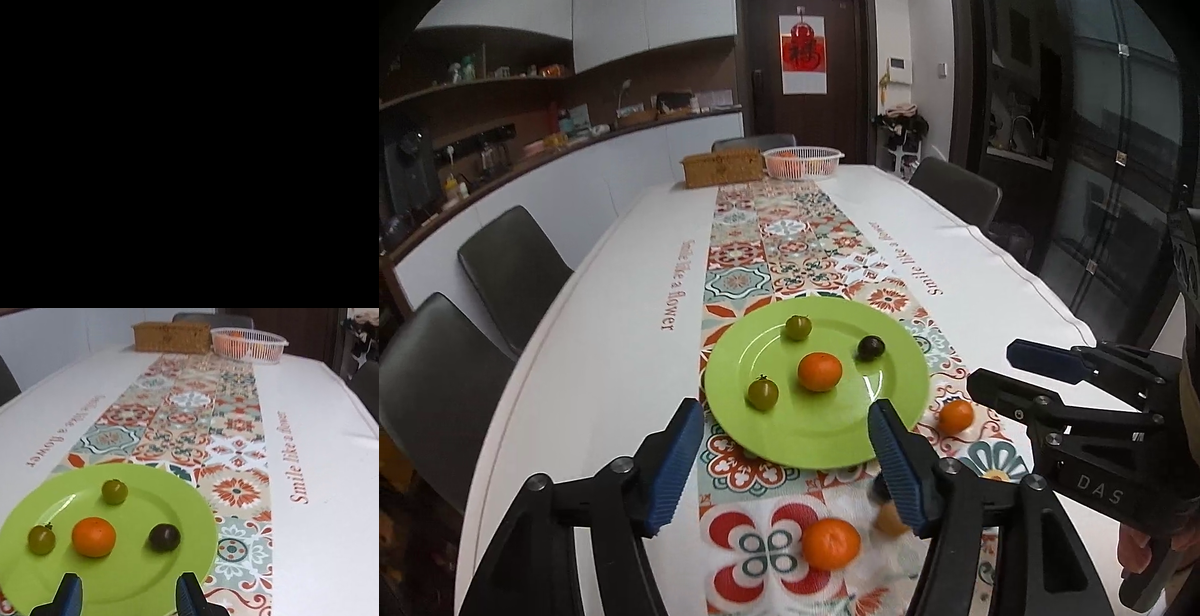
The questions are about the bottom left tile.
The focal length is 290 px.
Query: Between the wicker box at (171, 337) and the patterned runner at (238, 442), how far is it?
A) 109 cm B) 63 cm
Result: B
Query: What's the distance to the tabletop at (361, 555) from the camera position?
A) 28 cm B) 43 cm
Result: A
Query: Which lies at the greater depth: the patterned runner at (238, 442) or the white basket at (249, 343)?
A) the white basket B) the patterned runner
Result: A
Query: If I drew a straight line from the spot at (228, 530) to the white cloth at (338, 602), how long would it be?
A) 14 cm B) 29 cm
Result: A
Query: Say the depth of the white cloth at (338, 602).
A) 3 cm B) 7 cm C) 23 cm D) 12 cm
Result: C
